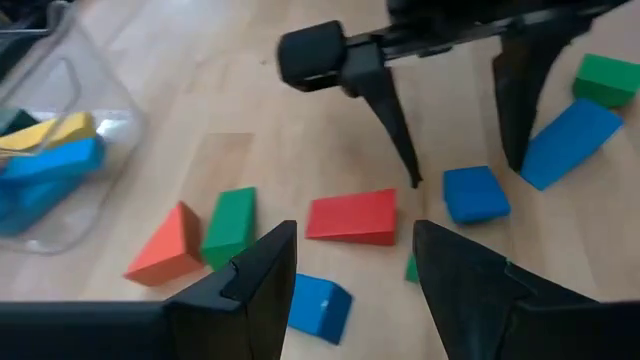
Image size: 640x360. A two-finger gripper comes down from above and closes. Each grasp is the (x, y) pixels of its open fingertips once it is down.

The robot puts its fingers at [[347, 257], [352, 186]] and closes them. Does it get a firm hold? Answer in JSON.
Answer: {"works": true}

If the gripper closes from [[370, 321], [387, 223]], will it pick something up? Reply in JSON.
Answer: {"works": false, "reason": "finger_hits_object"}

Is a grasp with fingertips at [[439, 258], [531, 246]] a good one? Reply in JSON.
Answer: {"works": false, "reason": "misses"}

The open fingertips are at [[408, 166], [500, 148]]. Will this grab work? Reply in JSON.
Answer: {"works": false, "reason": "misses"}

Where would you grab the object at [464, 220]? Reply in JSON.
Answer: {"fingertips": [[427, 203], [512, 195]]}

